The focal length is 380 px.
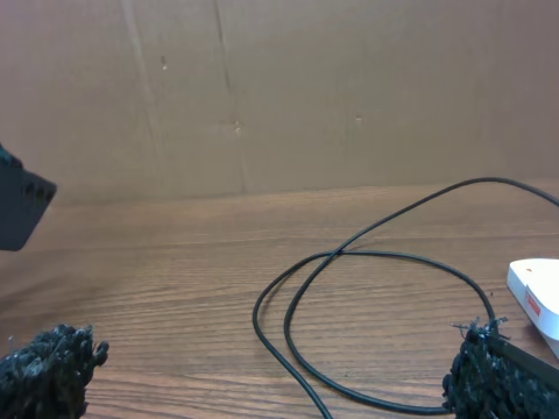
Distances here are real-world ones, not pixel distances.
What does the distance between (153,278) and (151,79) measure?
0.330 meters

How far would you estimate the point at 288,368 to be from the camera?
1.016 feet

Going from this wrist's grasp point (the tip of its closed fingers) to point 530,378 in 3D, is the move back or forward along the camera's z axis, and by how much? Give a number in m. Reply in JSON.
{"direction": "back", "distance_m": 0.025}

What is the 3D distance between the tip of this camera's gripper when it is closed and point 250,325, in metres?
0.286

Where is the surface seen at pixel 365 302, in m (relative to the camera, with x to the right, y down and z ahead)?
(0.085, 0.092, 0.377)

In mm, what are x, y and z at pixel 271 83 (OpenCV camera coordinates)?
(-11, -194, 581)

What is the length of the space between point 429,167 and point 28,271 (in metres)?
0.610

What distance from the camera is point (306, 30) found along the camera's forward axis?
0.544 m

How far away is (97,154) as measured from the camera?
67.3 cm

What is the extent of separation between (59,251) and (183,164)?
0.770 ft

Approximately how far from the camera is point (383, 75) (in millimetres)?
553

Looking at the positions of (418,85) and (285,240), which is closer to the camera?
(285,240)

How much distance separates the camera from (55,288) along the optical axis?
47.2 centimetres

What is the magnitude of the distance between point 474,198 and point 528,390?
52.7 centimetres

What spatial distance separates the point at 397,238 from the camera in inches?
18.62

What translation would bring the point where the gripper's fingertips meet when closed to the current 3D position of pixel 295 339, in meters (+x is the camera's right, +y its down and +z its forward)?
(0.015, 0.084, 0.249)

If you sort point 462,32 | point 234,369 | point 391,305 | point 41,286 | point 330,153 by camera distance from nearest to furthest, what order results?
point 234,369 < point 391,305 < point 41,286 < point 462,32 < point 330,153

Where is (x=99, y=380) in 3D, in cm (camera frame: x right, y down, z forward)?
(-15.8, 15.0, 33.0)

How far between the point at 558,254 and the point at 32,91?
80.2cm

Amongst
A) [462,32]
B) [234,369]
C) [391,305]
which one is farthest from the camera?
[462,32]

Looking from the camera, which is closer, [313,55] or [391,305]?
[391,305]

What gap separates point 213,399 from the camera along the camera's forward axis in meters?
0.298

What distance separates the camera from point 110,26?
0.579 metres

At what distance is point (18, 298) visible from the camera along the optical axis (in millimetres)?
462

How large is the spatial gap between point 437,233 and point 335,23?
323mm

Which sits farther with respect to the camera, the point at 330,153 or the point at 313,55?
the point at 330,153

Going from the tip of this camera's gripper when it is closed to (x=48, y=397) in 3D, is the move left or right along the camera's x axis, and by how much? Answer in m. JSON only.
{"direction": "left", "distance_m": 0.048}
